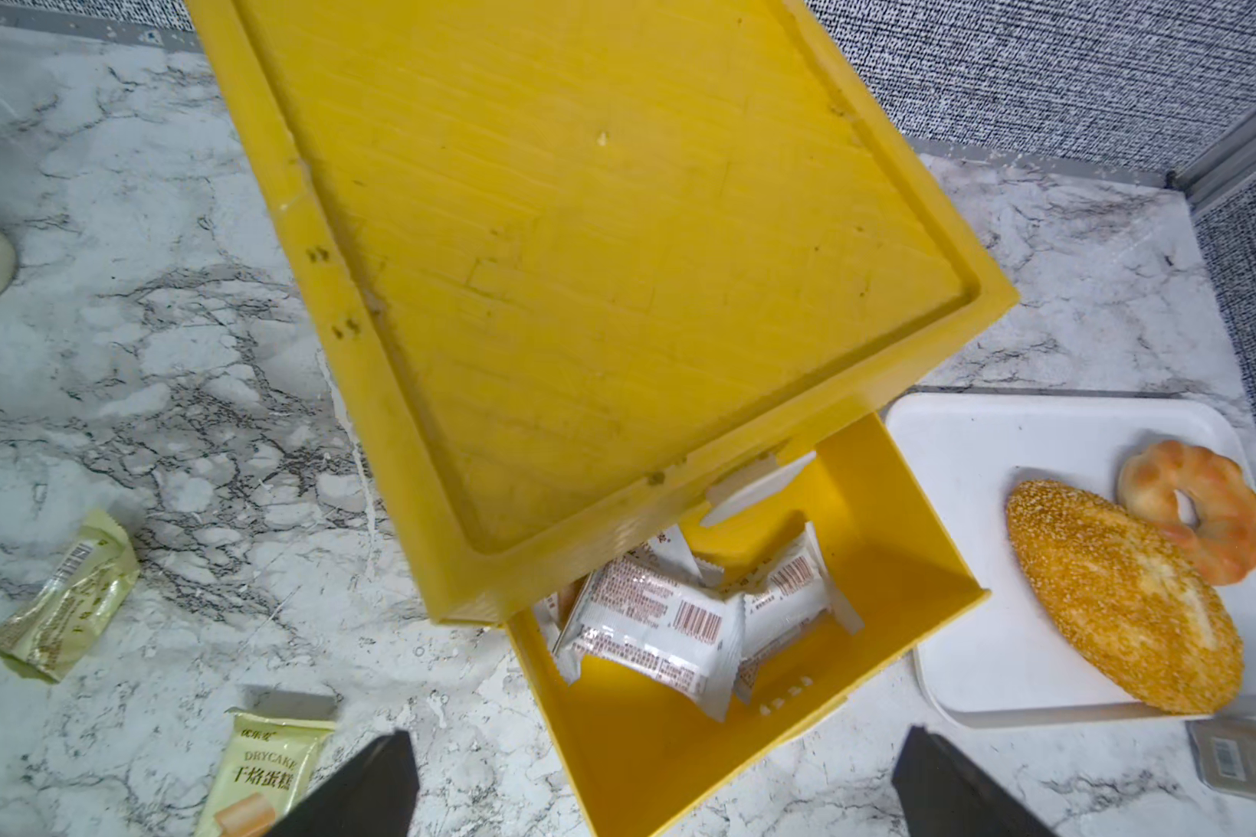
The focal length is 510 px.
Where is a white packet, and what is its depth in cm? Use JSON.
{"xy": [650, 622], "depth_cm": 22.4}
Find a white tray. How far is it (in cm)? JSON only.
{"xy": [1002, 674], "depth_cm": 34.7}
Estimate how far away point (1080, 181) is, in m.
0.48
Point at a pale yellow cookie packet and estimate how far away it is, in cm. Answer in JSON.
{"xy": [271, 750], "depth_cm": 27.5}
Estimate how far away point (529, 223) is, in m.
0.14
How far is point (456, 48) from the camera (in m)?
0.16
